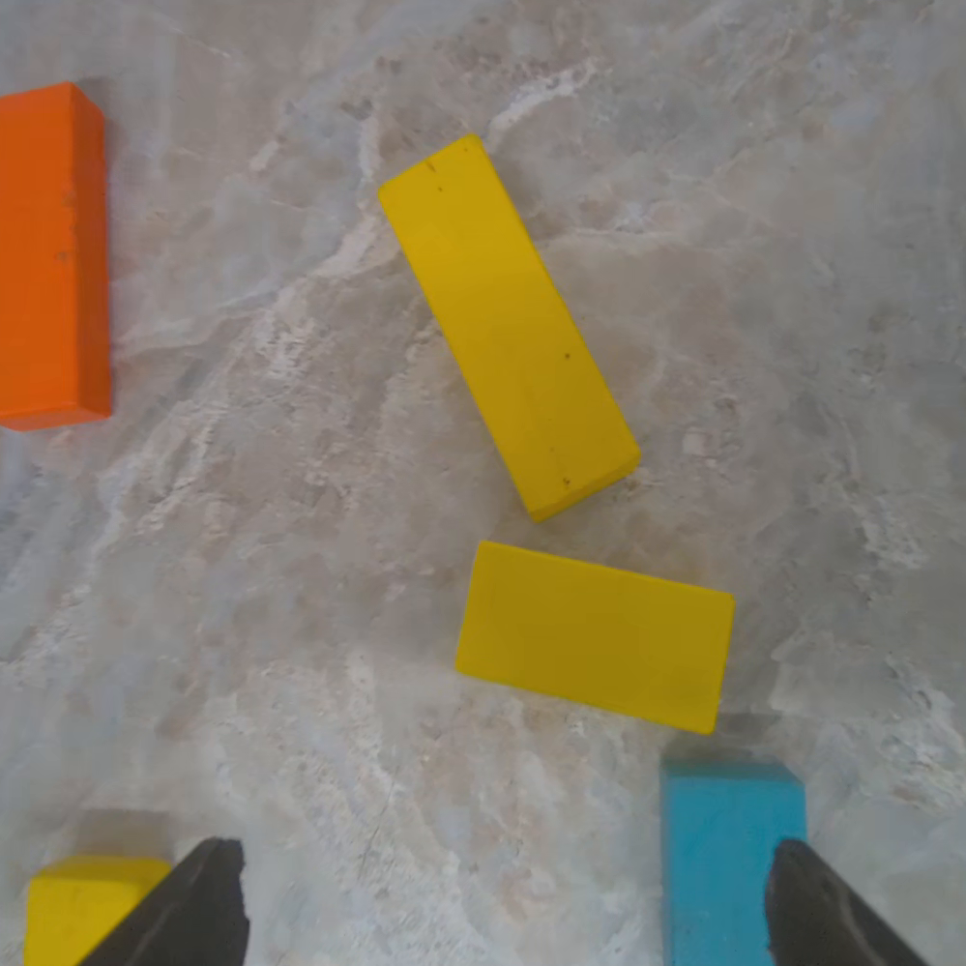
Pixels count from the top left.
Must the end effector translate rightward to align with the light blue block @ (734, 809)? Yes
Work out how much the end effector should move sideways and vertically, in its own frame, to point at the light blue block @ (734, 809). 52 mm right and 35 mm down
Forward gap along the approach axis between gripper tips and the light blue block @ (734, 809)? 39 mm
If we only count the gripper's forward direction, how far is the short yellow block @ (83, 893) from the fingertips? 38 mm
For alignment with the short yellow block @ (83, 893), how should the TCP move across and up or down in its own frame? 102 mm left and 64 mm down
